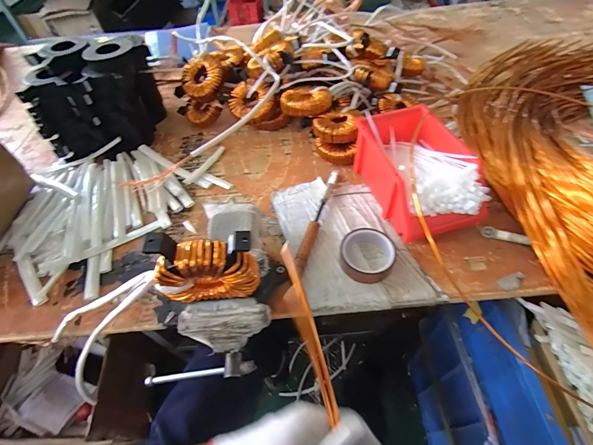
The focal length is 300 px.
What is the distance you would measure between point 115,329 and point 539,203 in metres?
0.77

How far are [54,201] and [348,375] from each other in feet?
3.42

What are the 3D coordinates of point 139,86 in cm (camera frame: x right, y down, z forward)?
(-39.4, -34.2, 76.2)

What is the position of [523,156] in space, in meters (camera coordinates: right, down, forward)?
(0.436, -0.128, 0.590)

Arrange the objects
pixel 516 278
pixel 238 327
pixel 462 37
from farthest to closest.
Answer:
1. pixel 462 37
2. pixel 516 278
3. pixel 238 327

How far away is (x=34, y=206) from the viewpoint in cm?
63.8

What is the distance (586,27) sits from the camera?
1.10 metres

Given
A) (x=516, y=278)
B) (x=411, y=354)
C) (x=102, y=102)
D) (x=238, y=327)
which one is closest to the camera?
(x=238, y=327)

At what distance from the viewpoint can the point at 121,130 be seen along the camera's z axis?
28.05 inches

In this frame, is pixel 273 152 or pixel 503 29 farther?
pixel 503 29

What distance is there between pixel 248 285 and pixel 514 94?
2.488 ft

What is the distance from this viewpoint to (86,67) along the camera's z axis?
64.8cm

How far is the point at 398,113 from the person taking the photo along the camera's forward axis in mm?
622

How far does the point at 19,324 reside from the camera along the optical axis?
503 mm

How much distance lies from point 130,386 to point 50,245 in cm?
62.0

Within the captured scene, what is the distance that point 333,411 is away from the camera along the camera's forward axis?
0.26m

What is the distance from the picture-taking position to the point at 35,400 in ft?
2.84

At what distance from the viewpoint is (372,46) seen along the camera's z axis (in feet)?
2.38

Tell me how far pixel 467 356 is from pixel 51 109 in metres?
1.05

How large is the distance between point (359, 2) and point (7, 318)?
1323 millimetres

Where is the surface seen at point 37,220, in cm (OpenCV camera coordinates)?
(-51.5, -0.3, 60.0)

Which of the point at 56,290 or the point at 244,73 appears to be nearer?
the point at 56,290

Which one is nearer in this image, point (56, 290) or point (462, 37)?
point (56, 290)
